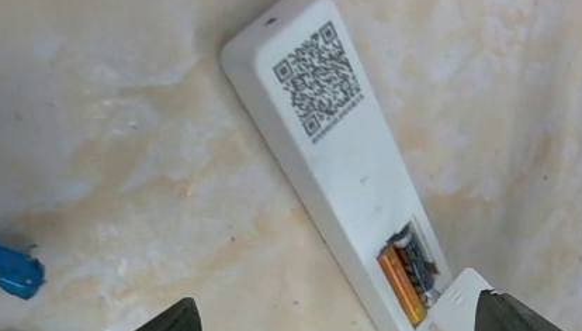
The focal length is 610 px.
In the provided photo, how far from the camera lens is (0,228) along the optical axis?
161 millimetres

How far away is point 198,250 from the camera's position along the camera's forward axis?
0.199m

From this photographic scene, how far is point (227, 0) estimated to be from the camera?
18.9cm

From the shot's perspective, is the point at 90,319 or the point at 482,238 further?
the point at 482,238

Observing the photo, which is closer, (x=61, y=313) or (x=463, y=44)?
(x=61, y=313)

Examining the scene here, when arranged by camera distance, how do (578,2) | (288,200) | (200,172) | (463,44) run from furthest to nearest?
(578,2)
(463,44)
(288,200)
(200,172)

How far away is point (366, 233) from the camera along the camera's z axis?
21.4 cm

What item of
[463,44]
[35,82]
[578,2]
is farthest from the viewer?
[578,2]

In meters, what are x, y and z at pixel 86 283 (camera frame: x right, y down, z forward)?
(-0.058, 0.034, 0.178)

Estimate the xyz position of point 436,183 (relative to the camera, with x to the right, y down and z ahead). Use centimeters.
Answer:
(6.5, 0.8, 26.7)

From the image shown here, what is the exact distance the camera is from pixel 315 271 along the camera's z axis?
0.761 feet

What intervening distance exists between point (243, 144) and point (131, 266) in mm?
52

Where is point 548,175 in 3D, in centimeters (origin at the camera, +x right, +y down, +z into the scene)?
(14.3, 0.5, 32.7)

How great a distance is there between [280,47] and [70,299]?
9.3 cm

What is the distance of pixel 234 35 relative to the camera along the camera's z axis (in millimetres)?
193

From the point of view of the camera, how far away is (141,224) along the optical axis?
0.185 metres

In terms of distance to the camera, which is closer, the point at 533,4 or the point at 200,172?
the point at 200,172

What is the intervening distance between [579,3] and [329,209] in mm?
198

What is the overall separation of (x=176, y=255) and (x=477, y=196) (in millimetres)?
158

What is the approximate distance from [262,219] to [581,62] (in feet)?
0.704

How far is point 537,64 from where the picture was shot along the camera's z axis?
29.8 cm

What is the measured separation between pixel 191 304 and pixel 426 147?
14.7 cm

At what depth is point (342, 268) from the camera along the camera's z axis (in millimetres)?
233
